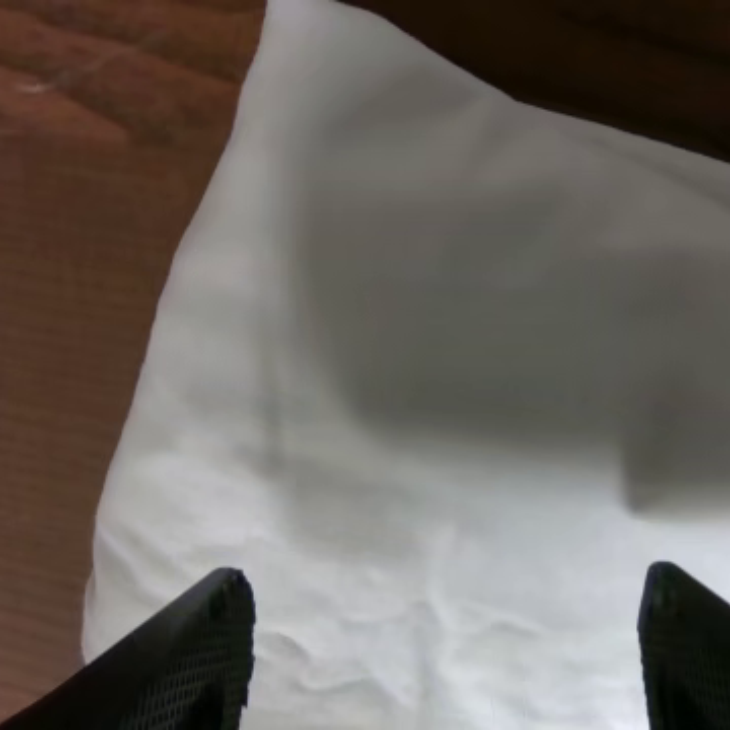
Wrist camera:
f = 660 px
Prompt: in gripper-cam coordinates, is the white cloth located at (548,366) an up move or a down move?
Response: Up.

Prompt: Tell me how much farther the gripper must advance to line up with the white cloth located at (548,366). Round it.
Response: 5 cm.

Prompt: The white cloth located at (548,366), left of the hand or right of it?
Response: Right.

